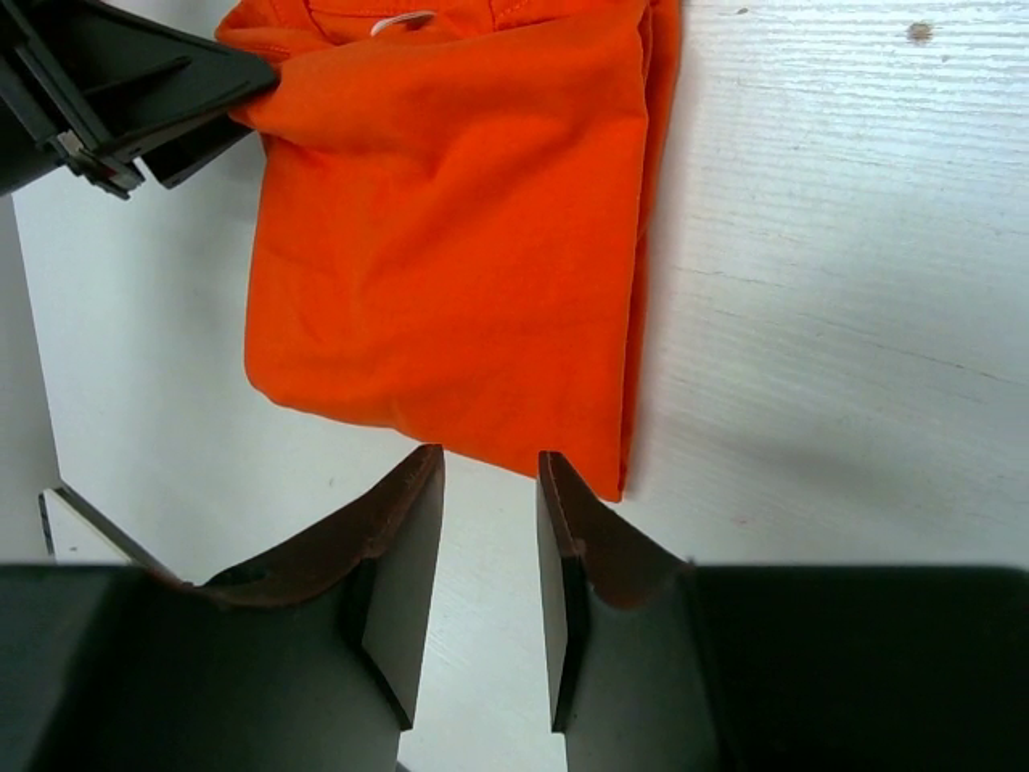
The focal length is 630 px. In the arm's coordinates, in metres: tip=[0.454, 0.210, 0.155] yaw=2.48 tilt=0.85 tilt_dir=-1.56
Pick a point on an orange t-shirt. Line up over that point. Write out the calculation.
Orange t-shirt: at (452, 211)
Going straight down, the gripper lands at: (694, 366)
Error right in the image ≈ -0.097 m
Error up in the image ≈ 0.061 m
Image right, in the arm's axes = (cos(yaw), sin(yaw)) = (cos(2.48), sin(2.48)) = (-0.789, 0.614)
Image up, in the arm's axes = (-sin(yaw), cos(yaw)) = (-0.614, -0.789)
Move = error right × image right + error up × image up = -0.097 × (-0.789, 0.614) + 0.061 × (-0.614, -0.789) = (0.039, -0.108) m
Goal = tip + move = (0.454, 0.210) + (0.039, -0.108) = (0.493, 0.102) m
Length of the move = √(0.039² + (-0.108)²) = 0.115 m
Lined up already (within 0.02 m)? 0.115 ≥ 0.02, so no
